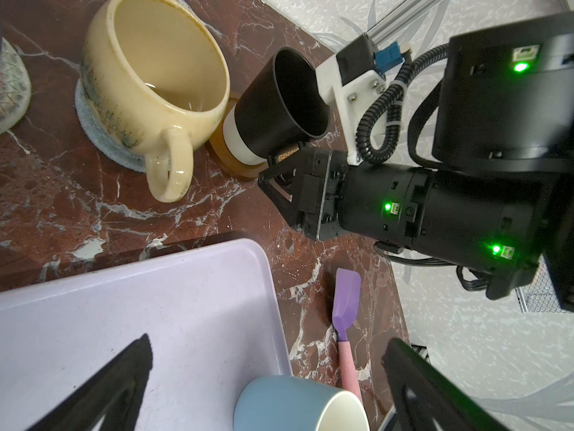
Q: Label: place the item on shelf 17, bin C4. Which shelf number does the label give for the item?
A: The label says the item goes on shelf 17.
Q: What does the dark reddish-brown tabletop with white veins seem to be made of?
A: Marble or similar stone
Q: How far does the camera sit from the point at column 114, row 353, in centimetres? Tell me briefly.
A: Looks like 17.4 centimetres.
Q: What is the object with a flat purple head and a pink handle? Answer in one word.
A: Spatula
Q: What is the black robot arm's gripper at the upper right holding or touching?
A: A black and white cup
